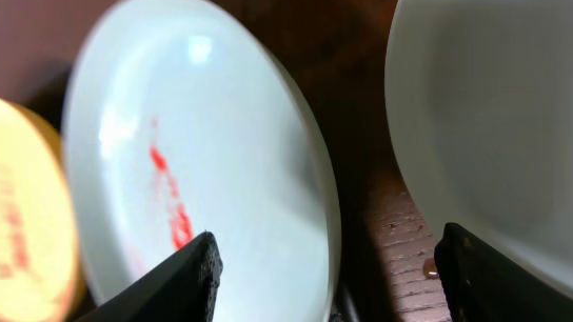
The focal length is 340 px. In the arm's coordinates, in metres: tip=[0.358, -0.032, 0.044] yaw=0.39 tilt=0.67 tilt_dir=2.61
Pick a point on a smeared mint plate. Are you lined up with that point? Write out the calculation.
Smeared mint plate: pixel (197, 185)
Going straight down, the gripper lands at: (378, 224)
Error right in the image ~ -0.105 m
Error up in the image ~ 0.013 m
Image right, in the arm's axes = (cos(yaw), sin(yaw)) = (cos(0.39), sin(0.39)) = (0.925, 0.380)
Image up, in the arm's axes = (-sin(yaw), cos(yaw)) = (-0.380, 0.925)
Move = error right * image right + error up * image up = -0.105 * (0.925, 0.380) + 0.013 * (-0.380, 0.925) = (-0.102, -0.028) m
Target = tip + move = (0.358, -0.032) + (-0.102, -0.028) = (0.256, -0.060) m
Distance to move = sqrt((-0.102)**2 + (-0.028)**2) = 0.106 m
Lined up (within 0.02 m)? 0.106 >= 0.02, so no
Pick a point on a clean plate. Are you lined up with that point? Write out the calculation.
Clean plate: pixel (534, 101)
Going straight down, the gripper lands at: (378, 224)
Error right in the image ~ 0.058 m
Error up in the image ~ 0.047 m
Image right, in the arm's axes = (cos(yaw), sin(yaw)) = (cos(0.39), sin(0.39)) = (0.925, 0.380)
Image up, in the arm's axes = (-sin(yaw), cos(yaw)) = (-0.380, 0.925)
Move = error right * image right + error up * image up = 0.058 * (0.925, 0.380) + 0.047 * (-0.380, 0.925) = (0.036, 0.066) m
Target = tip + move = (0.358, -0.032) + (0.036, 0.066) = (0.394, 0.034) m
Distance to move = sqrt(0.036**2 + 0.066**2) = 0.075 m
Lined up (within 0.02 m)? 0.075 >= 0.02, so no
